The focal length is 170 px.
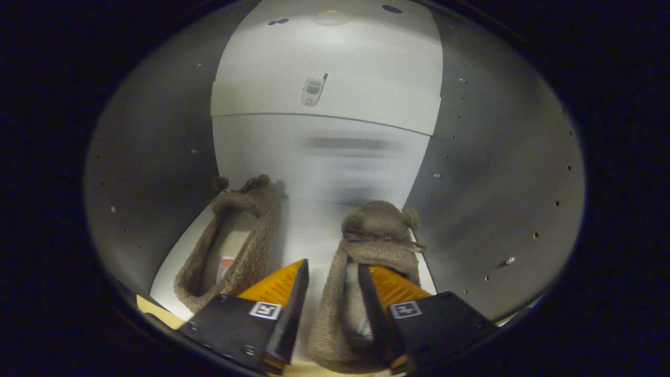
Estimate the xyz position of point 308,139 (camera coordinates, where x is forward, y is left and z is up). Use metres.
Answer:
(0.226, 0.043, 0.090)

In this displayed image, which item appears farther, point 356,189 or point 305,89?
point 356,189

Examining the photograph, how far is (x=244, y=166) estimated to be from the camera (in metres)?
0.250

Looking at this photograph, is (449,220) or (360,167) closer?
(449,220)

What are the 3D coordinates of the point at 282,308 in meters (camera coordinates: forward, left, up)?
(0.069, 0.030, -0.069)

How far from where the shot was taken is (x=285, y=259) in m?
0.180

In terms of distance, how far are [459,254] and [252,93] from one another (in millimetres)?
338

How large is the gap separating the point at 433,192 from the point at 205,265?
0.273m

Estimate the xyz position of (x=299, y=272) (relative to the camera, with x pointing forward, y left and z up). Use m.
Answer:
(0.113, 0.029, -0.066)

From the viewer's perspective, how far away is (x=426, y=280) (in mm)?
158

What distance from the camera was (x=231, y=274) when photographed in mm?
92

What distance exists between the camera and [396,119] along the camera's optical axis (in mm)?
207

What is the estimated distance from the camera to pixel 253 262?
0.117m

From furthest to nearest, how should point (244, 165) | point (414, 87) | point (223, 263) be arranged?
point (244, 165), point (414, 87), point (223, 263)

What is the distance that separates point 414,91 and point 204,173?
35.0cm

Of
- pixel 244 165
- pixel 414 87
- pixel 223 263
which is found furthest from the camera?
pixel 244 165

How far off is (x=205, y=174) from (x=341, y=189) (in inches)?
9.11

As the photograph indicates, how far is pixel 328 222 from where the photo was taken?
249 mm

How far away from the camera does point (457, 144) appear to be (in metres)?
0.151

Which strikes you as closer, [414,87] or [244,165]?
[414,87]

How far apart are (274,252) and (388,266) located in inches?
5.37

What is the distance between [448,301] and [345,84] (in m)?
0.265

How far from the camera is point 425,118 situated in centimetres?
20.0
